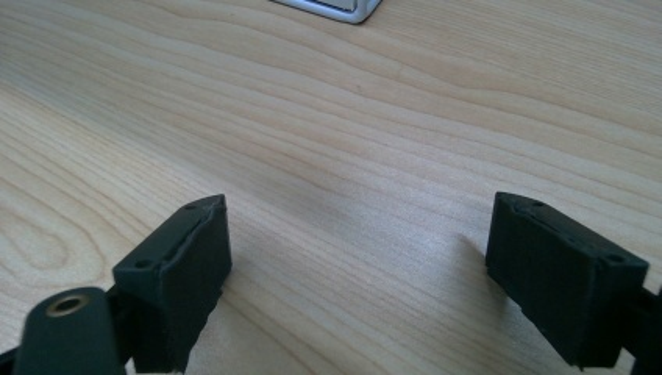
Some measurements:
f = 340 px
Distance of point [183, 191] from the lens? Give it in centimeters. 15.3 centimeters
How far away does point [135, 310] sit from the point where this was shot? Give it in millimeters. 64 millimeters
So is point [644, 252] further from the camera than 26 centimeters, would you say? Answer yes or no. no
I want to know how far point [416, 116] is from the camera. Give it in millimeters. 168 millimeters
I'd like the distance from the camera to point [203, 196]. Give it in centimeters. 15.2 centimeters
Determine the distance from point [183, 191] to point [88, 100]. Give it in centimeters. 8.5 centimeters
